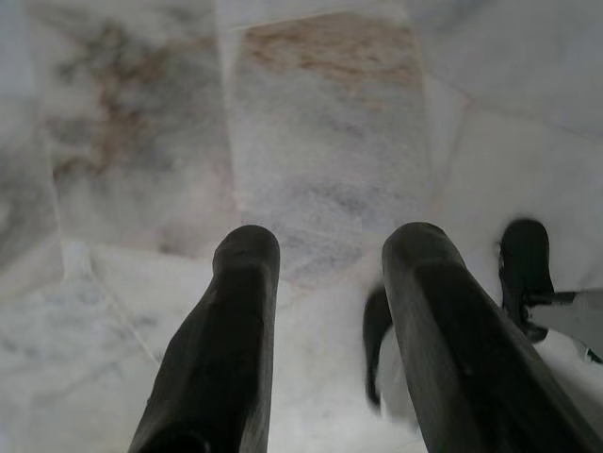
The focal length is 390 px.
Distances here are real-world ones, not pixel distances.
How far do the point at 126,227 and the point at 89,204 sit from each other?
0.242ft

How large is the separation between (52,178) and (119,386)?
378mm

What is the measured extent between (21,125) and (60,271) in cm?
25.3

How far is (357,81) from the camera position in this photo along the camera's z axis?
592 millimetres

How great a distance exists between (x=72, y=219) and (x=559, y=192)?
2.605ft

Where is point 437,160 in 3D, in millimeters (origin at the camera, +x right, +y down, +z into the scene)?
(208, -103, 599)

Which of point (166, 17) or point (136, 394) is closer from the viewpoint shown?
point (166, 17)

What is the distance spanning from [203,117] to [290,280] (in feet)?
0.982

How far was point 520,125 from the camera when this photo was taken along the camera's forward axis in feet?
1.921

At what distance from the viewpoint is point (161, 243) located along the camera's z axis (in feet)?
2.093

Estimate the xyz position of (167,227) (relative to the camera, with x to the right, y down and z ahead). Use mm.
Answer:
(-229, 3, 634)

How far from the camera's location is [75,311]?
66.4cm

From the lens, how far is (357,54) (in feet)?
1.929

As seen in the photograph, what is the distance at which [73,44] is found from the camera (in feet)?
2.015

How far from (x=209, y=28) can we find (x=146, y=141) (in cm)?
20.4

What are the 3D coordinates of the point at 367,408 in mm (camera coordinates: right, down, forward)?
(106, 306, 643)

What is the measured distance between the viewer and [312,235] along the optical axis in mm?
623

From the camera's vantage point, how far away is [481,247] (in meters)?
0.609

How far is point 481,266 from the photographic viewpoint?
61.3 centimetres

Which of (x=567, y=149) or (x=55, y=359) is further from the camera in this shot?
(x=55, y=359)
